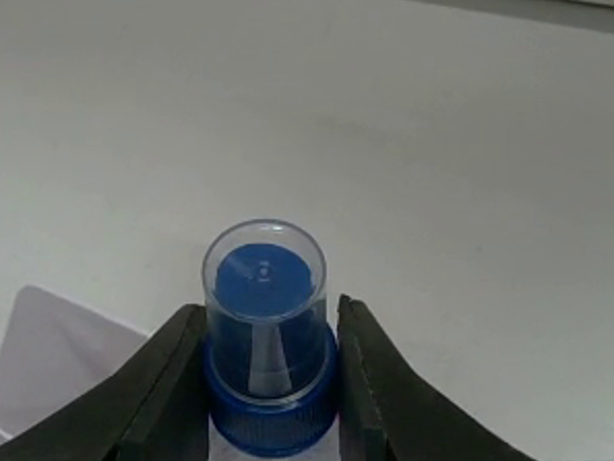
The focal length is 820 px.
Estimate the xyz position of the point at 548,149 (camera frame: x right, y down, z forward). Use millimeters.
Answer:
(119, -40, 403)

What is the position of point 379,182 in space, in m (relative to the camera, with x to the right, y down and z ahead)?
(0.037, -0.025, 0.422)

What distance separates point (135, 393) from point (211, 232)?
1.113 ft

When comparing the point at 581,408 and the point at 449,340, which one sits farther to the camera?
the point at 449,340

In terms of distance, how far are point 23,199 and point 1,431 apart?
0.238 meters

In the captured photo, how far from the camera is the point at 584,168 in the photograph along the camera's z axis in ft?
1.286

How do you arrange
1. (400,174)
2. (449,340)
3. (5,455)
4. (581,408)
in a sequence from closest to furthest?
(5,455), (581,408), (449,340), (400,174)

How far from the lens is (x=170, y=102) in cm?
49.8

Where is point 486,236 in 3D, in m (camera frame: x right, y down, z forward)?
(0.085, 0.003, 0.388)

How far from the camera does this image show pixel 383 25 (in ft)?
1.570

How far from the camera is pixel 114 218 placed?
0.463m

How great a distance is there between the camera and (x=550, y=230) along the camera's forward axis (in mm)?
381

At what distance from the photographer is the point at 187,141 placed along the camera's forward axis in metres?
0.478

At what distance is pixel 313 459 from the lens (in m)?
0.150

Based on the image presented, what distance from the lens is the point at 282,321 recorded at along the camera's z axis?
0.123m

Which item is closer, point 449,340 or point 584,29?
point 449,340

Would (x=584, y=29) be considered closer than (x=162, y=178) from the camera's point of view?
Yes

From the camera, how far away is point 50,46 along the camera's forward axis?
1.839 ft

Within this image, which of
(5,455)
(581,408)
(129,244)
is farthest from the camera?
(129,244)

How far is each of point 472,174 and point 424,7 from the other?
0.407 ft

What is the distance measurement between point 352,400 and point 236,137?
0.376 metres

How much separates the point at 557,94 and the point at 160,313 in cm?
23.3

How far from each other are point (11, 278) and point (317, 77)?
20.9cm
